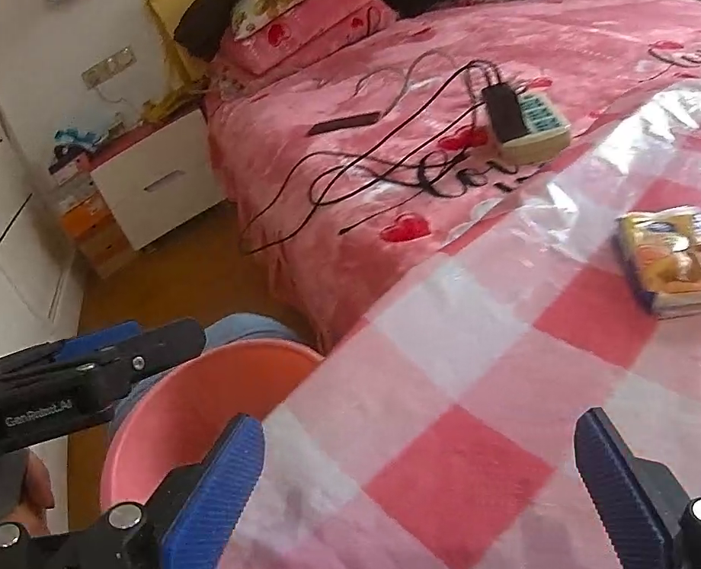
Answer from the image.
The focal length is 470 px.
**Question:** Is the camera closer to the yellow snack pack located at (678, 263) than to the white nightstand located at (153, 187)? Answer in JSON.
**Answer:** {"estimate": true}

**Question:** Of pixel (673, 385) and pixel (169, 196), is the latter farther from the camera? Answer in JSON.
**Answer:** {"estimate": true}

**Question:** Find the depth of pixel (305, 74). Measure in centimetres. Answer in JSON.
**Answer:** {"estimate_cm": 143}

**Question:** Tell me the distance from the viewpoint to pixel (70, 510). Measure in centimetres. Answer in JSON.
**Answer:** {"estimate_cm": 100}

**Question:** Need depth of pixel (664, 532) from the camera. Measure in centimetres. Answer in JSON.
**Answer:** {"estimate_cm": 6}

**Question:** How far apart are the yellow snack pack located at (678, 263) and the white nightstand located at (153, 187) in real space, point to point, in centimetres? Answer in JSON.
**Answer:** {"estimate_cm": 184}

